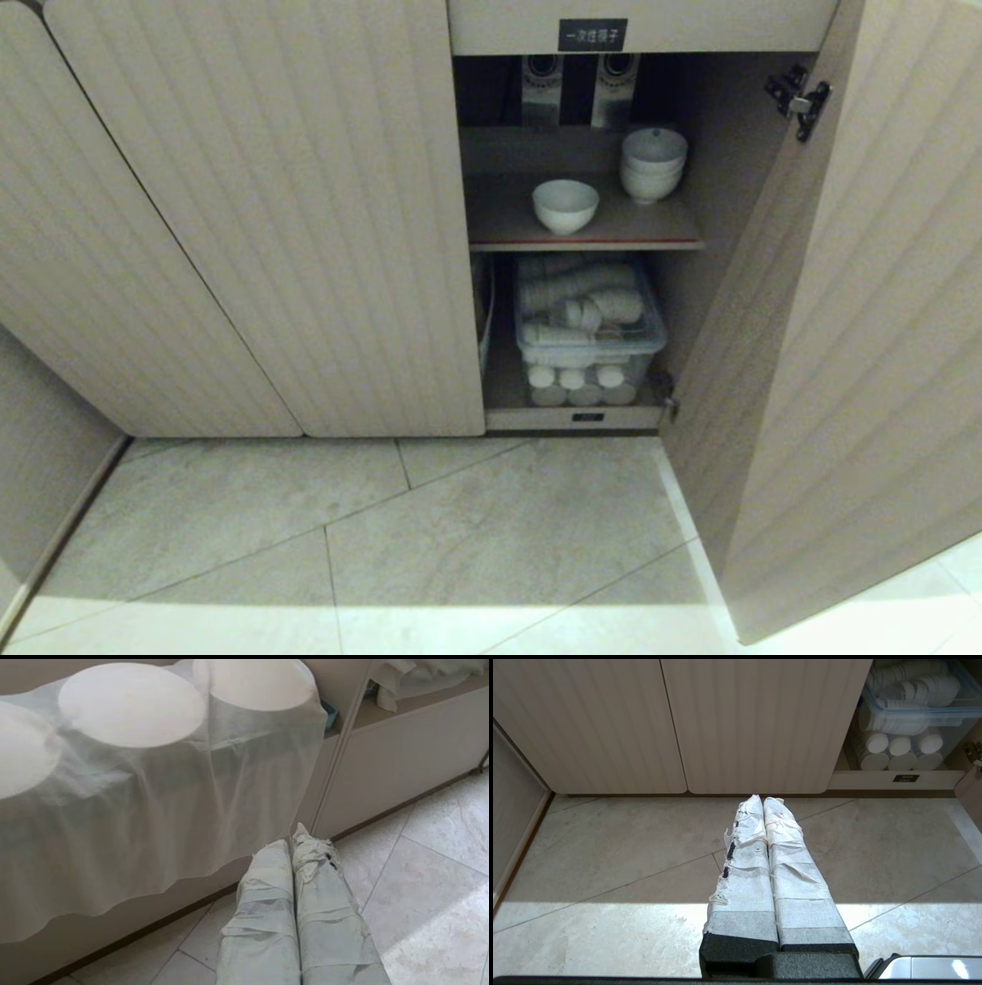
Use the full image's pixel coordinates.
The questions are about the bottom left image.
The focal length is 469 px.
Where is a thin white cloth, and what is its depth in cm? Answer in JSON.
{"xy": [77, 796], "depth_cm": 70.8}
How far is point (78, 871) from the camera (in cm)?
78.5
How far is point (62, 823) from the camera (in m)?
0.709
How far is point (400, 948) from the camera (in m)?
1.218
